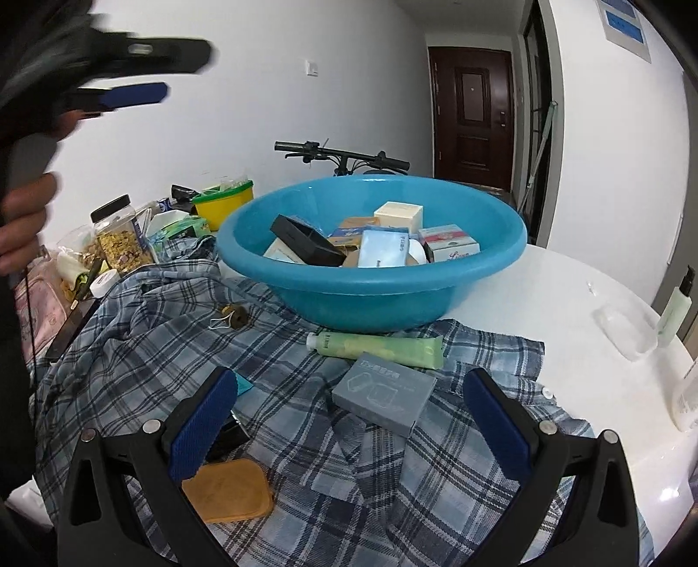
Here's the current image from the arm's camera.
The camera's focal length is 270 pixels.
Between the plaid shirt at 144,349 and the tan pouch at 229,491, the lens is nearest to the tan pouch.
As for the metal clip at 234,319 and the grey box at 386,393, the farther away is the metal clip.
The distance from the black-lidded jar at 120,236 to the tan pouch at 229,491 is 47.9 centimetres.
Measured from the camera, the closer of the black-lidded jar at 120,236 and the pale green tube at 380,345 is the pale green tube.
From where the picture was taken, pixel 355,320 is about 22.3 centimetres away.
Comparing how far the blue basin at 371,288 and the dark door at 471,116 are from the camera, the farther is the dark door.
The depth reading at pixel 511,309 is 26.5 centimetres.
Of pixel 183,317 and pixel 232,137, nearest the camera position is pixel 183,317.
